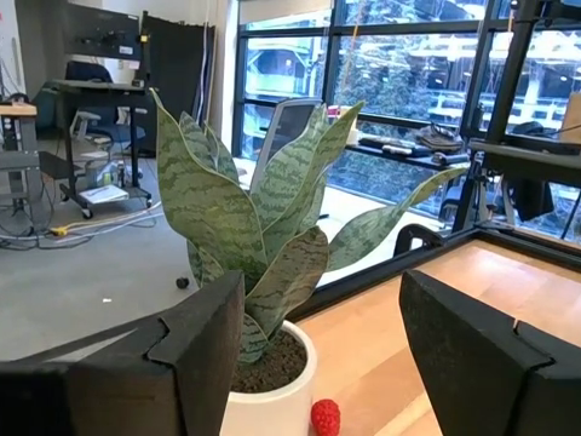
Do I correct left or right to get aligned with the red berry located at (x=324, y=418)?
Right
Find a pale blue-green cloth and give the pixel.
This photo doesn't show any pale blue-green cloth.
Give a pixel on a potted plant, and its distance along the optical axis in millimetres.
(x=247, y=242), 206 mm
